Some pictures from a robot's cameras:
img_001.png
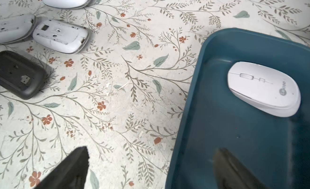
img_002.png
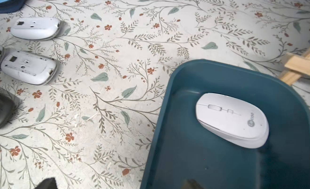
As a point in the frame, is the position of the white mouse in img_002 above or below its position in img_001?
below

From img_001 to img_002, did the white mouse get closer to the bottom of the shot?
yes

